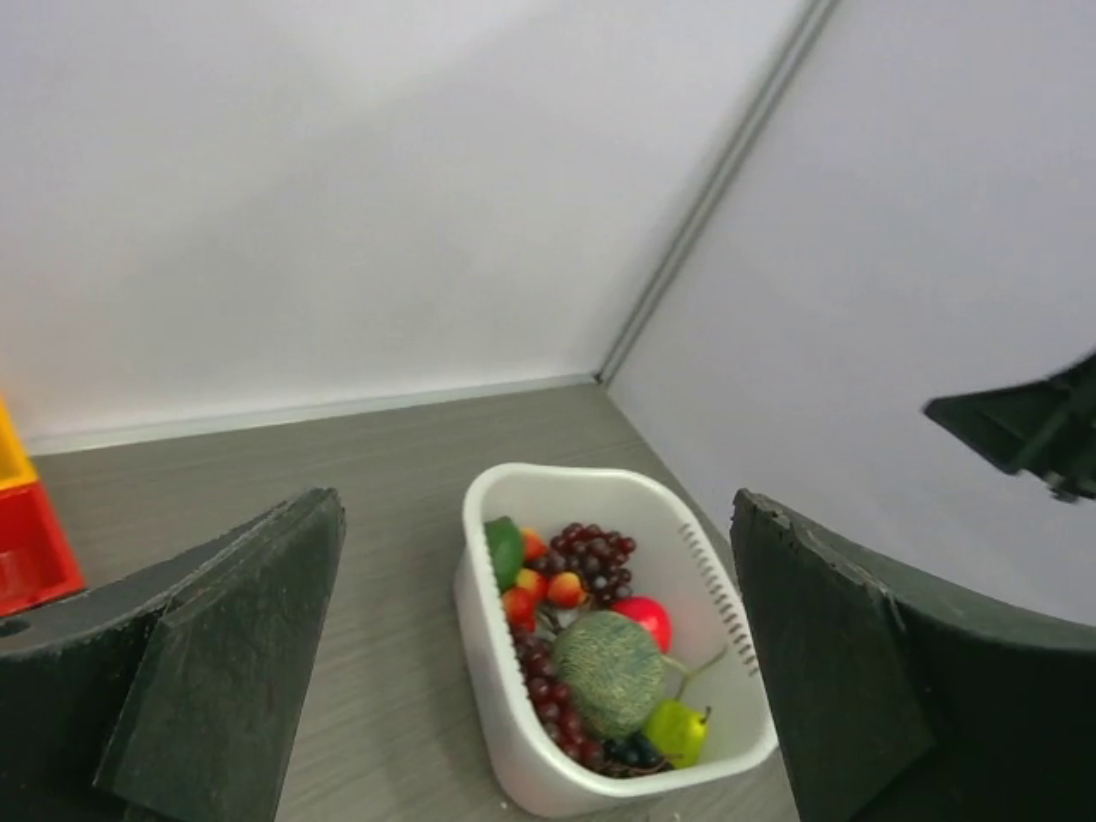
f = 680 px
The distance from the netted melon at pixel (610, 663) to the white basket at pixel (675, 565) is 186 millimetres.
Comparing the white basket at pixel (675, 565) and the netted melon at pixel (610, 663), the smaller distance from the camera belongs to the netted melon.
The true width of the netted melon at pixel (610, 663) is 93 millimetres.
